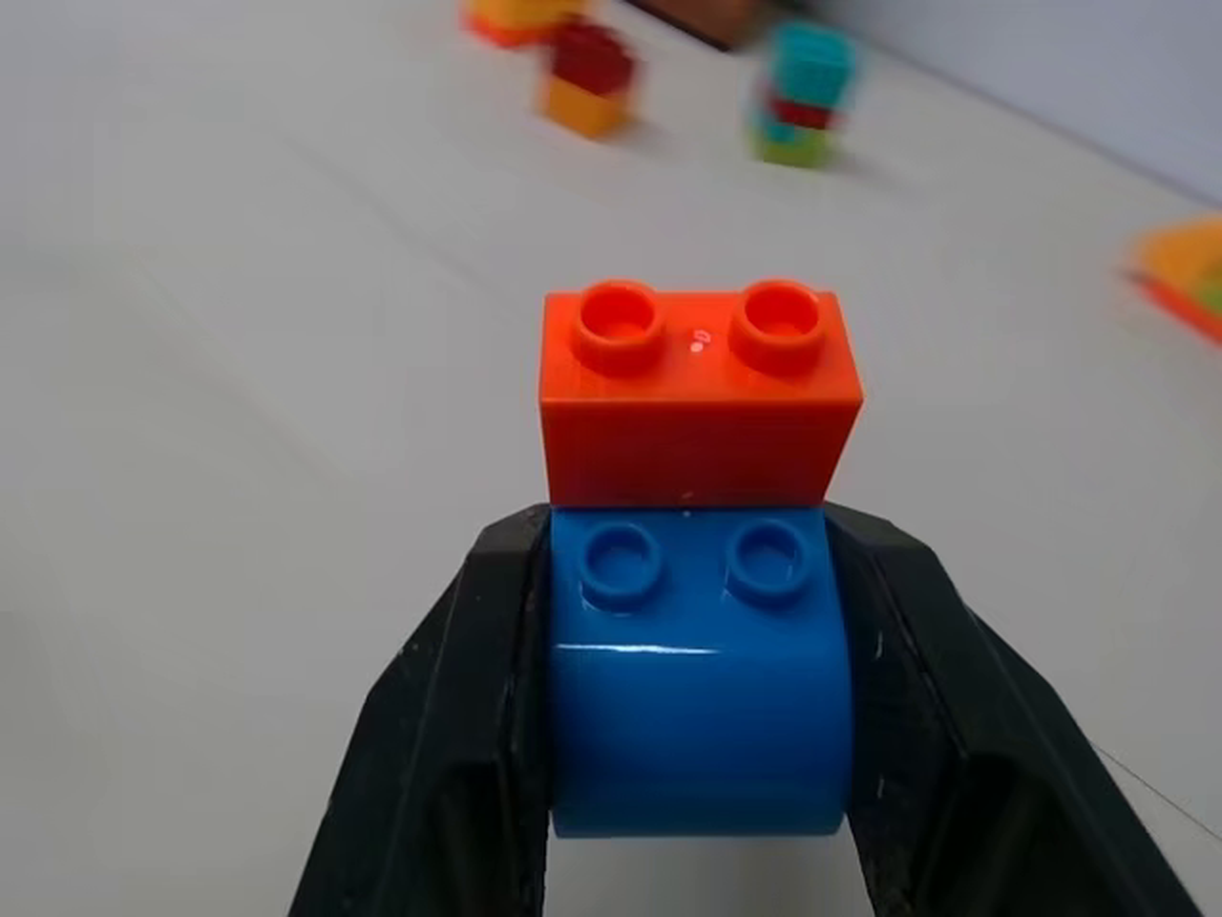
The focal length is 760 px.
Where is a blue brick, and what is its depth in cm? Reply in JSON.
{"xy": [701, 702], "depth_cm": 7.2}
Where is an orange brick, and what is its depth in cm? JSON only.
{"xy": [680, 400], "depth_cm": 7.4}
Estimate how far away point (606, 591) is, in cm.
7.5
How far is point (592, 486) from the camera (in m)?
0.082
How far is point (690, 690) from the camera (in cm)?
7.2
